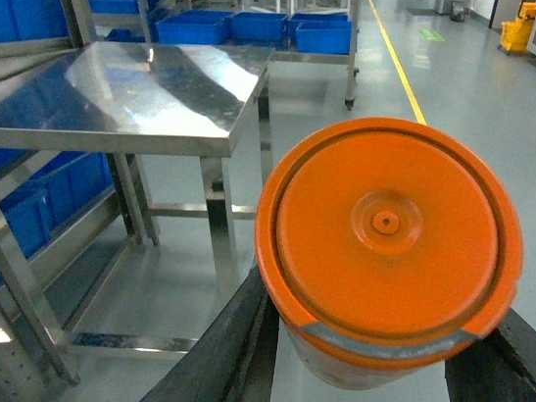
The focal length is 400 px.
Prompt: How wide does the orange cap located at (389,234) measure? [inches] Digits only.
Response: 1.8

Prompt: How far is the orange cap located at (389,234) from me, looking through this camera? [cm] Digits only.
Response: 6.6

